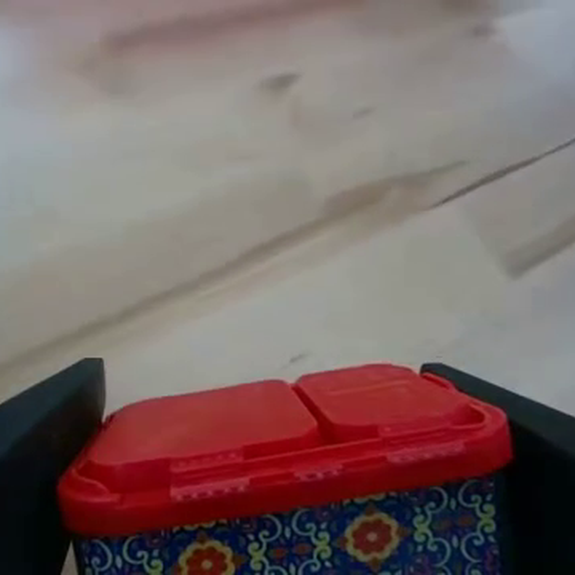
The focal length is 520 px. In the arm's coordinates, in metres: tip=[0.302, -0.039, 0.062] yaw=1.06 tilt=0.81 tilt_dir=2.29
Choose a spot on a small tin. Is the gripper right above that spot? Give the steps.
Small tin: pixel (291, 463)
Going straight down, the gripper lands at: (264, 382)
Gap right in the picture ≈ -0.012 m (measured parallel to the ground, though from here the point appears right of the landing spot)
Gap up in the picture ≈ -0.019 m
Picture right, in the arm's axes = (cos(yaw), sin(yaw)) = (cos(1.06), sin(1.06)) = (0.489, 0.872)
Picture up, in the arm's axes = (-sin(yaw), cos(yaw)) = (-0.872, 0.489)
Move = gap right · picture right + gap up · picture up = -0.012 · (0.489, 0.872) + (-0.019) · (-0.872, 0.489) = (0.011, -0.020) m
New position = tip + move = (0.302, -0.039) + (0.011, -0.020) = (0.313, -0.059) m
Distance to move = √(0.011² + (-0.020)²) = 0.023 m
Lined up (within 0.02 m)? 0.023 ≥ 0.02, so no
